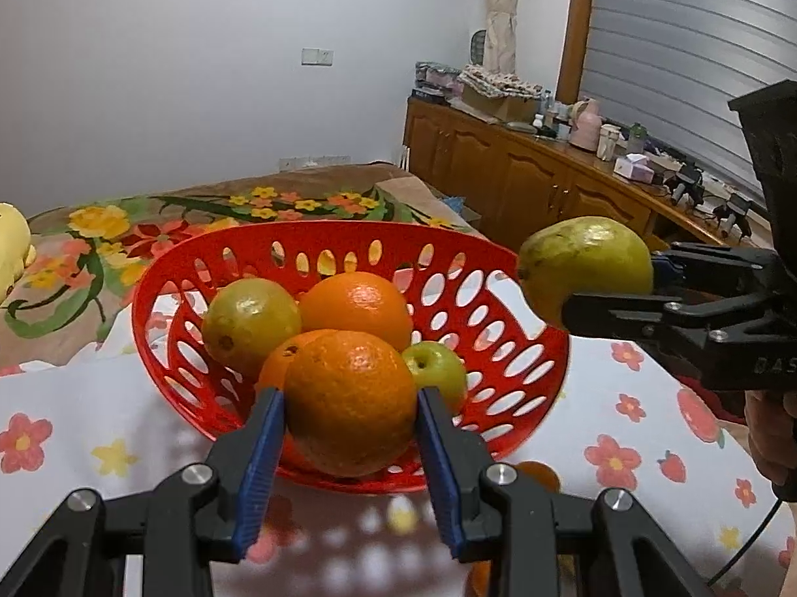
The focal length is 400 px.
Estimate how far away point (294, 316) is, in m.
0.238
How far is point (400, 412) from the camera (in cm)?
11.2
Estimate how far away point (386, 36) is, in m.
1.876
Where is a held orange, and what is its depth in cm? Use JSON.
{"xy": [349, 402], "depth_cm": 10.6}
